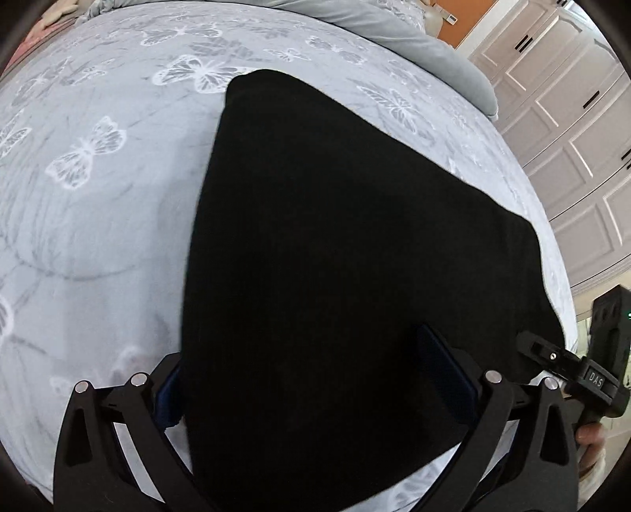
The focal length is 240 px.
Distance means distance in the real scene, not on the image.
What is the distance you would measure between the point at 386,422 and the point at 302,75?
0.35 meters

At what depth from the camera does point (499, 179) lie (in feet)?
1.22

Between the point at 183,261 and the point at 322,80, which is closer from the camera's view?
the point at 183,261

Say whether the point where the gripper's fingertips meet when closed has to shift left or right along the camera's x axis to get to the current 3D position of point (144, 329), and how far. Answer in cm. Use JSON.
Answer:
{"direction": "left", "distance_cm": 8.3}

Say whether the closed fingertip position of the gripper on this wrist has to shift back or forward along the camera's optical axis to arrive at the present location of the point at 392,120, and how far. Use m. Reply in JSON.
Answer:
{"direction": "forward", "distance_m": 0.136}

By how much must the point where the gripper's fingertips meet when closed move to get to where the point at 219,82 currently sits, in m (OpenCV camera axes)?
(-0.096, -0.211, 0.055)

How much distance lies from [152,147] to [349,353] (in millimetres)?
184

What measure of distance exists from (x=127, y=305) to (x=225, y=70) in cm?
25.3

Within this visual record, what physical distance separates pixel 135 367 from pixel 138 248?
6.2 cm

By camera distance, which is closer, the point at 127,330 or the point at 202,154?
the point at 127,330

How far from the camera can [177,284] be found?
109mm

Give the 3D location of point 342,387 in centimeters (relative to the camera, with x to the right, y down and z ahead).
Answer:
(1.3, 6.3, 10.4)

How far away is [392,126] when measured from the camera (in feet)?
0.84

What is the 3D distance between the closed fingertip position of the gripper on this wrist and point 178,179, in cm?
11.9

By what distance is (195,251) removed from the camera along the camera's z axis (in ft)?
0.34

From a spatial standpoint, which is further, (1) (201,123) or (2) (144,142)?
(1) (201,123)

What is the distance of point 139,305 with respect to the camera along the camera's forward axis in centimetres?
9.6

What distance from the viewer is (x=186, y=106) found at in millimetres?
158

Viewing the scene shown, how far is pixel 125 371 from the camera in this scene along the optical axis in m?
0.08

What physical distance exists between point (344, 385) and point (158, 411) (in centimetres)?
8.3

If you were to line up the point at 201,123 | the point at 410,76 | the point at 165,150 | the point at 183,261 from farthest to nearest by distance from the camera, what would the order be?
1. the point at 410,76
2. the point at 201,123
3. the point at 165,150
4. the point at 183,261

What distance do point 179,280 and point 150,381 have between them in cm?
5.9

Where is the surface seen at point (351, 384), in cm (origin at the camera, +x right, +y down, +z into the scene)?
(1.8, 6.3, 10.6)

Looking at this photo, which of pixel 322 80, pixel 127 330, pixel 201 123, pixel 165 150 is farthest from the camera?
pixel 322 80

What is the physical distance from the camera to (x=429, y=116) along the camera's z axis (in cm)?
34.3

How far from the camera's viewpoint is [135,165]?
122mm

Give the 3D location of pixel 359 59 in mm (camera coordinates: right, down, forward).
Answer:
(91, -399, 365)
